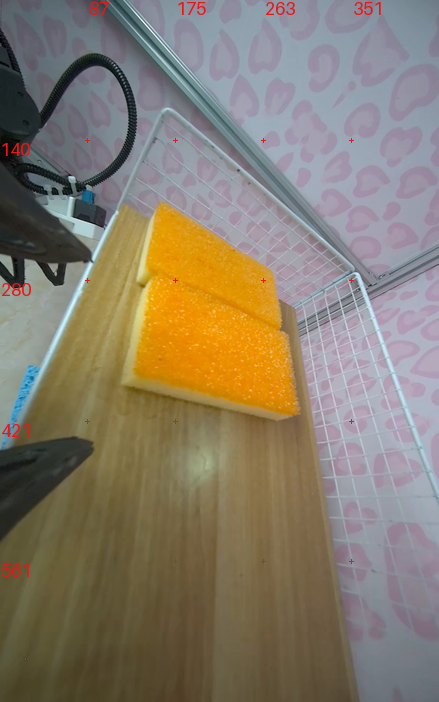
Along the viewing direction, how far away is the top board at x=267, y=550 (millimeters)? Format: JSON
{"answer_mm": 140}
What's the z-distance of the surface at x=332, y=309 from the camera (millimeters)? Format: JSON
{"answer_mm": 739}
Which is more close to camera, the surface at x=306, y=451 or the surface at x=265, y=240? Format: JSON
{"answer": "surface at x=306, y=451"}
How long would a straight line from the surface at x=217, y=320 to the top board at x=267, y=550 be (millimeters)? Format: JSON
{"answer_mm": 139}
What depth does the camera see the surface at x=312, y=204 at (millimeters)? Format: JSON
{"answer_mm": 602}
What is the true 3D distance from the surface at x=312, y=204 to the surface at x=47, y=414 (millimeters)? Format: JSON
{"answer_mm": 689}
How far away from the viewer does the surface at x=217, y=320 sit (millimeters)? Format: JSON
{"answer_mm": 166}
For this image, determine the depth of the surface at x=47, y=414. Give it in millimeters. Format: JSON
{"answer_mm": 107}
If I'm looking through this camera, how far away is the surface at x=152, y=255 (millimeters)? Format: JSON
{"answer_mm": 160}
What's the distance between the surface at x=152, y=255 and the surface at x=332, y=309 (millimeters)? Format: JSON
{"answer_mm": 686}
